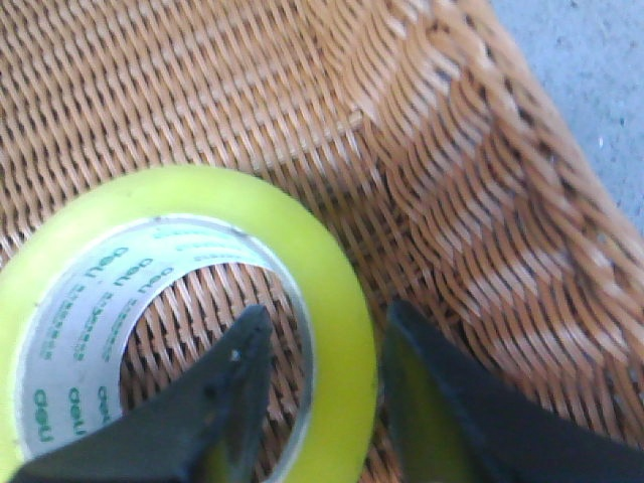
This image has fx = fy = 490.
I'd like to know the distance between the spot at 87,355 and the spot at 468,291.
A. 18 mm B. 34 mm C. 123 mm D. 65 mm
C. 123 mm
The spot at 468,291 closer than the spot at 157,110?
A. No B. Yes
B. Yes
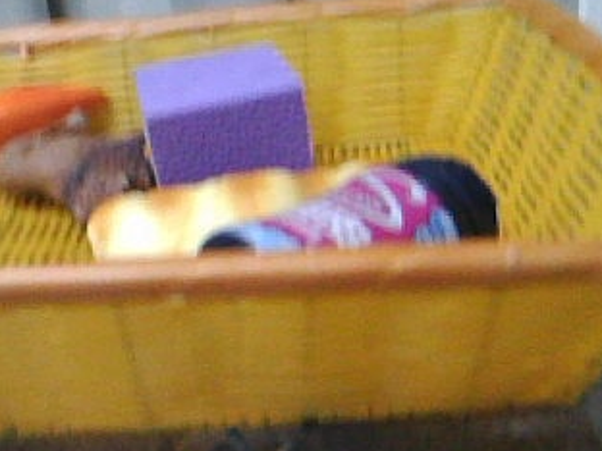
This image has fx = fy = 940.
I'd like to know the distance between the spot at 390,187 and the spot at 199,415.
A. 146 mm B. 82 mm C. 46 mm
B. 82 mm
The spot at 136,430 closer than the spot at 508,307?
A. No B. Yes
A. No
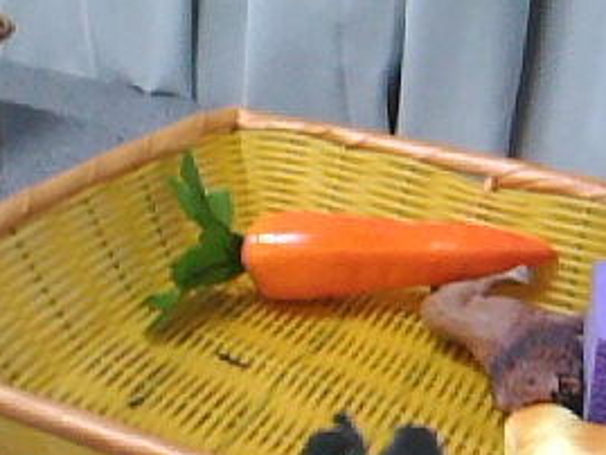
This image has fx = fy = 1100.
I'd like to know the distance between the spot at 589,145 and the spot at 438,244.
A. 242 mm B. 27 mm C. 56 mm D. 117 mm
A. 242 mm
The spot at 384,12 closer than the spot at 568,375?
A. Yes B. No
B. No
